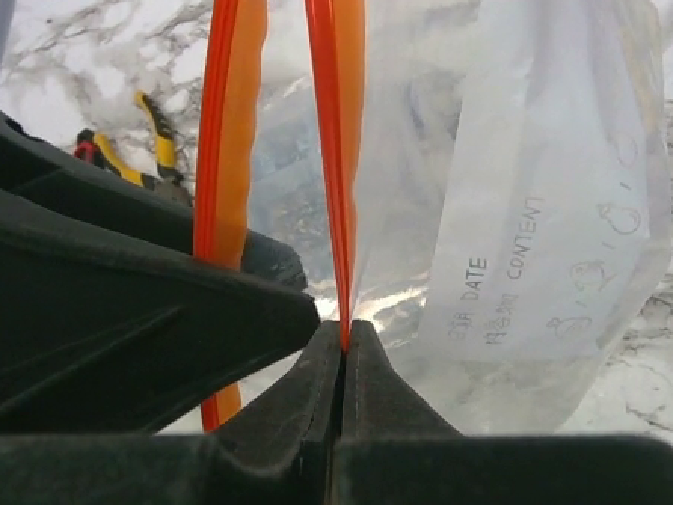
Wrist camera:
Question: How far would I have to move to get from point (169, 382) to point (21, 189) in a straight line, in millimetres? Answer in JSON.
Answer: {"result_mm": 56}

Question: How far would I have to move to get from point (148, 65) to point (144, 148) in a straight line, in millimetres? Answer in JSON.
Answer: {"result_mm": 82}

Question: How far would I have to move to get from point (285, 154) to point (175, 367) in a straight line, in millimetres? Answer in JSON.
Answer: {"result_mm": 317}

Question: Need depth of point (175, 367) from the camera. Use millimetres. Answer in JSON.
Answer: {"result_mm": 137}

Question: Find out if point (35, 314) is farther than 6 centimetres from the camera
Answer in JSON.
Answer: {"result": true}

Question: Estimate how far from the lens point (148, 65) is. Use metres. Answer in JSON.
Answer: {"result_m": 0.557}

